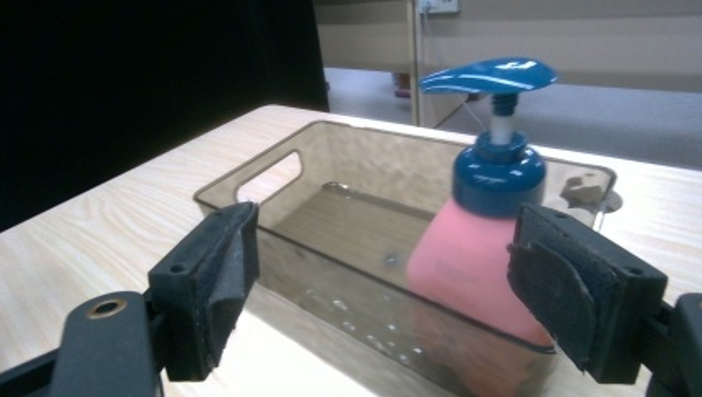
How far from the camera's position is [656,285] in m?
0.064

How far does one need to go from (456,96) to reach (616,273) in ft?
6.833

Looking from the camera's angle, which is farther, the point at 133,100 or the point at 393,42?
the point at 393,42

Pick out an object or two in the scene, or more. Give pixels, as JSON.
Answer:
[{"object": "clear plastic bin", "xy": [330, 240]}]

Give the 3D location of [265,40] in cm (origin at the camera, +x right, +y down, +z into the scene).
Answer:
(-32.0, -59.8, 135.6)

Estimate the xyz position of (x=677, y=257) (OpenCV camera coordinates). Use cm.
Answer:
(23.8, 4.3, 26.0)

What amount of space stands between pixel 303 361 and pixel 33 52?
91.1 centimetres

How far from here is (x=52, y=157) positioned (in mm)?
810

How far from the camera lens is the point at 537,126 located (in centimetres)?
182.9

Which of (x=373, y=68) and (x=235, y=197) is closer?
(x=235, y=197)

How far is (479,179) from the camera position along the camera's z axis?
145 millimetres

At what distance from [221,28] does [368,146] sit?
106.3 centimetres

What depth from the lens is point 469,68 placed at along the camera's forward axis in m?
0.129

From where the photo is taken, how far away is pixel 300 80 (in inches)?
55.49

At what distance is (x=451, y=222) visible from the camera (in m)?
0.162

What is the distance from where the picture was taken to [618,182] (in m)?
0.340

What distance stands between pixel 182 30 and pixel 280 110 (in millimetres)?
637

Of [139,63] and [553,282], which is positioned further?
[139,63]
